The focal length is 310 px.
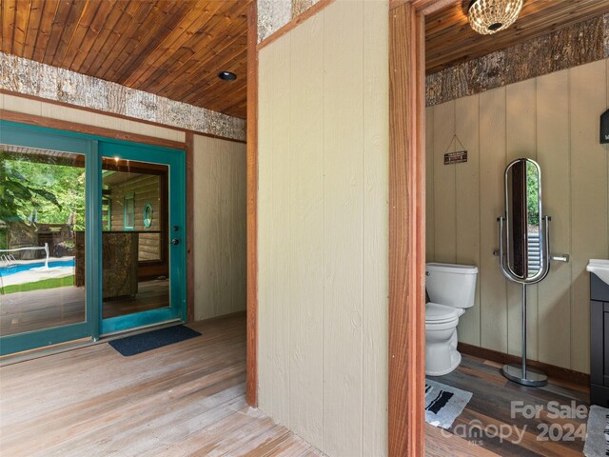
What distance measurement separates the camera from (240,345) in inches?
120

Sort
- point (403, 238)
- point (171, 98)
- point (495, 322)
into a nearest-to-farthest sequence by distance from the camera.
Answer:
point (403, 238) < point (495, 322) < point (171, 98)

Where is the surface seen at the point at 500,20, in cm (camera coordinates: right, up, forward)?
(116, 123, 184)

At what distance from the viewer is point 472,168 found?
2.80 meters

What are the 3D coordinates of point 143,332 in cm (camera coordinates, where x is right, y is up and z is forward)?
(-174, -113, 337)

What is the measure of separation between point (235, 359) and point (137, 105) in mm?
2829

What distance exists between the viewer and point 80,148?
3033mm

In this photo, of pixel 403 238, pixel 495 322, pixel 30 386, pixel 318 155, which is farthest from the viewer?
pixel 495 322

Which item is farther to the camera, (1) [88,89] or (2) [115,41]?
(1) [88,89]

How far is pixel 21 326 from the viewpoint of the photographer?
9.11ft

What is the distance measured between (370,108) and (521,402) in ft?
6.99

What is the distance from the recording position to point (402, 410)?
1.25m

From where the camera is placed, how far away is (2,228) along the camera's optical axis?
8.84 feet

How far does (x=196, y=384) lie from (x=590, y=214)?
3.10 meters

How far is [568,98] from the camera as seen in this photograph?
2307 mm

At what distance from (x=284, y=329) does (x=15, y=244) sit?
2.66m

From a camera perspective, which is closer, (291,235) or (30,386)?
(291,235)

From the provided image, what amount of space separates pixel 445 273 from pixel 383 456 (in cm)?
176

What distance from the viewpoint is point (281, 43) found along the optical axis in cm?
181

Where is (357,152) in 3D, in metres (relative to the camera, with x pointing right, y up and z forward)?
(0.24, 0.35, 1.43)

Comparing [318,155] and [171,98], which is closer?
[318,155]

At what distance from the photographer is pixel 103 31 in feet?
7.62

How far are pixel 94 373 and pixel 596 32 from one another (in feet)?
14.8
